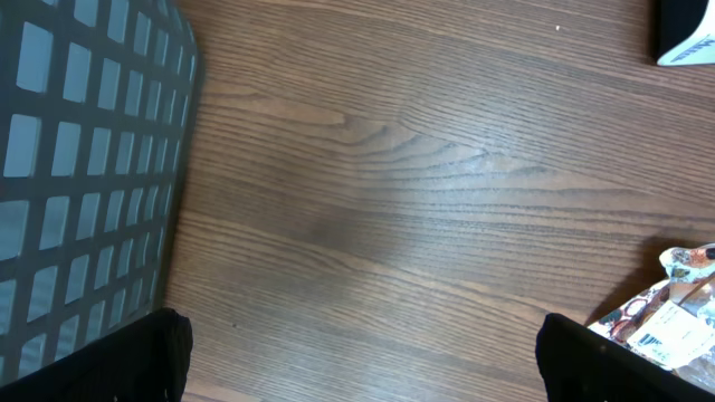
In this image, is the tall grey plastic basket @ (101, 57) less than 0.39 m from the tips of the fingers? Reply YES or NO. YES
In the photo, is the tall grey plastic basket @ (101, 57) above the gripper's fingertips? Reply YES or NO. YES
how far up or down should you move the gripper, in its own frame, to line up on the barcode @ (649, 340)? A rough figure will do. down by 0.16 m
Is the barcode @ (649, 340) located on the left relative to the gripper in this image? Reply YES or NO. NO
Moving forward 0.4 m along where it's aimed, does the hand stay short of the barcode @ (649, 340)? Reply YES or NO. NO
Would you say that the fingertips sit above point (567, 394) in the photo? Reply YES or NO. YES
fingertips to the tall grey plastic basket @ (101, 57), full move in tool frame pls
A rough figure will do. left by 0.13 m; up by 0.06 m; forward by 0.13 m
